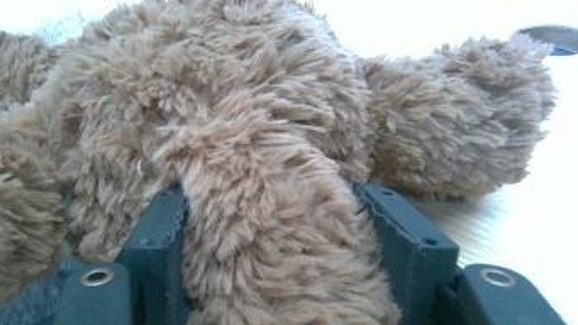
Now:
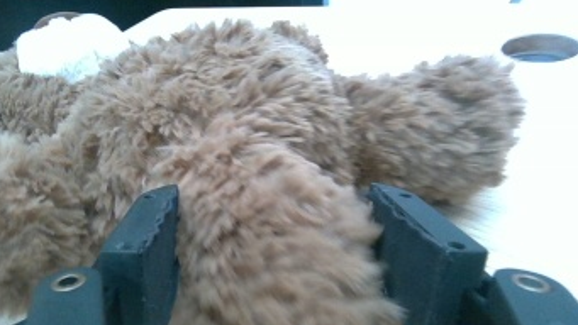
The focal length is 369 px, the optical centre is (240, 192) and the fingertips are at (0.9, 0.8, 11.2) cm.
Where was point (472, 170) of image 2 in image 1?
[496, 165]
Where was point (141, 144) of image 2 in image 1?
[135, 119]
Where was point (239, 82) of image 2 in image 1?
[254, 53]
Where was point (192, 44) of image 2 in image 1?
[197, 6]
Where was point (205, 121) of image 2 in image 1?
[214, 96]
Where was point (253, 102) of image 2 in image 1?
[269, 78]
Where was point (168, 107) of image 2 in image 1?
[169, 77]
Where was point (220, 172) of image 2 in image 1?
[237, 166]
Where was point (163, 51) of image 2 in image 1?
[162, 11]
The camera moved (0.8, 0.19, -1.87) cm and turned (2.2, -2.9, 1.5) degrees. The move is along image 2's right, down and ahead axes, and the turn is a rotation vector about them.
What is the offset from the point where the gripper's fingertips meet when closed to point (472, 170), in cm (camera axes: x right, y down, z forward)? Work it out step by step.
In image 1: (496, 165)
Lens distortion: small
Corrected for the turn = (496, 165) rotated by (-2.2, 2.9, -1.5) degrees = (523, 171)
Disparity in x = 523 - 472 = 51 px
Pixels from centre = 523 - 240 = 283 px
Depth = (focal length × move right - pixels from centre × move ahead) / disparity = (369 × 0.8 - 283 × (-1.87)) / 51 = (295.2 - (-529.21)) / 51 = 824.41 / 51 = 16.2 cm
Right of the camera = (x - centre x) × depth / focal length = (472 - 240) × 16.2 / 369 = 10.2 cm
Down from the camera = (y - centre y) × depth / focal length = (170 - 192) × 16.2 / 369 = -1.0 cm
Offset = (right, down, depth) - fingertips = (10.2, -1.0, 16.2) - (0.9, 0.8, 11.2) = (9.3, -1.8, 5.0) cm
Is that point where the fingertips would close? no
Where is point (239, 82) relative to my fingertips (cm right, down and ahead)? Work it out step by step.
In image 1: (254, 53)
Lens distortion: small
Corrected for the turn = (254, 53) rotated by (-2.2, 2.9, -1.5) degrees = (269, 68)
Disparity in x = 269 - 239 = 30 px
Pixels from centre = 269 - 240 = 29 px
Depth = (focal length × move right - pixels from centre × move ahead) / disparity = (369 × 0.8 - 29 × (-1.87)) / 30 = (295.2 - (-54.23)) / 30 = 349.43 / 30 = 11.6 cm
Right of the camera = (x - centre x) × depth / focal length = (239 - 240) × 11.6 / 369 = 0.0 cm
Down from the camera = (y - centre y) × depth / focal length = (82 - 192) × 11.6 / 369 = -3.5 cm
Offset = (right, down, depth) - fingertips = (0.0, -3.5, 11.6) - (0.9, 0.8, 11.2) = (-0.9, -4.3, 0.4) cm
Is that point where the fingertips would close? no
